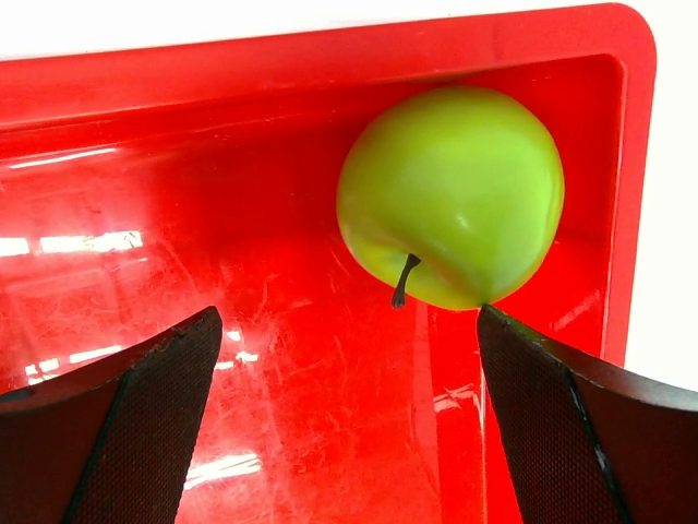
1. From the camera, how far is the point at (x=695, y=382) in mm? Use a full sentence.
From the lens, the point at (x=695, y=382) is about 318 millimetres away.
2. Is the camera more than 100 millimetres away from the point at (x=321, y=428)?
Yes
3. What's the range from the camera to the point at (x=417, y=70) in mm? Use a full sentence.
The point at (x=417, y=70) has a depth from the camera of 121 millimetres.
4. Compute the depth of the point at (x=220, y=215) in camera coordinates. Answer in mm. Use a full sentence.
In this image, the depth of the point at (x=220, y=215) is roughly 184 millimetres.
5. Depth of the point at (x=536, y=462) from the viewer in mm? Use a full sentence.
The point at (x=536, y=462) sits 102 millimetres from the camera.
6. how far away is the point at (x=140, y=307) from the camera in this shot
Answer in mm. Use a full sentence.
The camera is separated from the point at (x=140, y=307) by 183 millimetres.
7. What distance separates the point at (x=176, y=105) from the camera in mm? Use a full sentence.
From the lens, the point at (x=176, y=105) is about 106 millimetres away.
